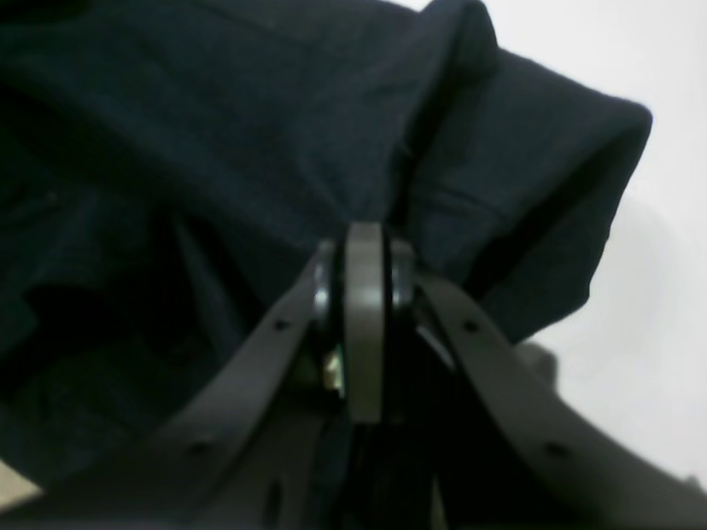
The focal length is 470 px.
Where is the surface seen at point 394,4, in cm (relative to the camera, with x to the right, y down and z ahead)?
(1.7, -10.5, 19.1)

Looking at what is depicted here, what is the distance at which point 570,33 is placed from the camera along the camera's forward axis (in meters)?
0.194

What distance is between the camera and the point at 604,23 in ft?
0.631

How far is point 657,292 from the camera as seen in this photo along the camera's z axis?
7.69 inches

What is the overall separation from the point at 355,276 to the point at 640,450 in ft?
0.599

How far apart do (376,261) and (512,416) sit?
0.046 metres

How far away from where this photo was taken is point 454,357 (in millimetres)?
75

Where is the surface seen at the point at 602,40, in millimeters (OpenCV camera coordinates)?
(104, -94, 193)

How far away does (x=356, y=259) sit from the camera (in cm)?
9.9

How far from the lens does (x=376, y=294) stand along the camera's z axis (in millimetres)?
95

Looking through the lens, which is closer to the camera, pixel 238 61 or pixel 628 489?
pixel 628 489

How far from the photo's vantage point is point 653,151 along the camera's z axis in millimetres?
192

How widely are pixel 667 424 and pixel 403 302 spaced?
17.6 cm

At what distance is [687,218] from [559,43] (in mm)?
92

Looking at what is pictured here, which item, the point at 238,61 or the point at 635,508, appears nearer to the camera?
the point at 635,508

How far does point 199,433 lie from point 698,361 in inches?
8.57

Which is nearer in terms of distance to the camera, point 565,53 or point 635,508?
point 635,508

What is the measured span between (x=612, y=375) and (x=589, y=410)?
0.019m

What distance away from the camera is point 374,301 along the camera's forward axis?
0.311ft

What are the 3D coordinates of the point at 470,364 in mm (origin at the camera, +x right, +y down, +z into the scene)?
(18, 15, 72)

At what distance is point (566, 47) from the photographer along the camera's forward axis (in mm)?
195
